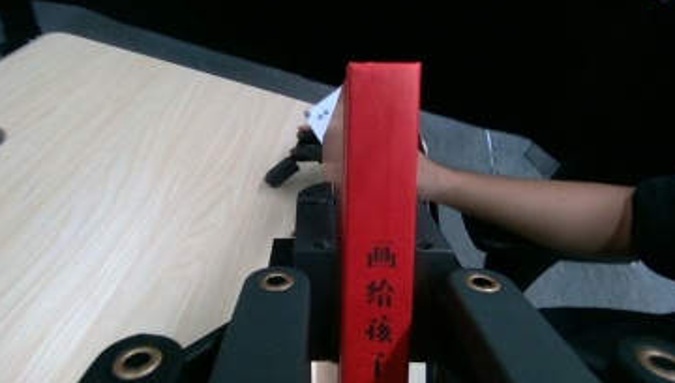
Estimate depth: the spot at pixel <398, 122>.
Measured from the camera, the spot at pixel <398, 122> is 6.9 cm away.

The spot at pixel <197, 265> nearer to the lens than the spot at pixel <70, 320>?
No

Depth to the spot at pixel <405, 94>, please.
The spot at pixel <405, 94> appears at a camera distance of 6.8 cm.

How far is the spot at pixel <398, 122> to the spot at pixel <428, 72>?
Measured point to point, the spot at pixel <398, 122> and the spot at pixel <428, 72> are 146.8 cm apart.

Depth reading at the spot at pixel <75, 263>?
The camera depth at the spot at pixel <75, 263> is 35.8 cm.

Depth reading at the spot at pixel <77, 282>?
Judging by eye, the spot at pixel <77, 282> is 34.7 cm from the camera.

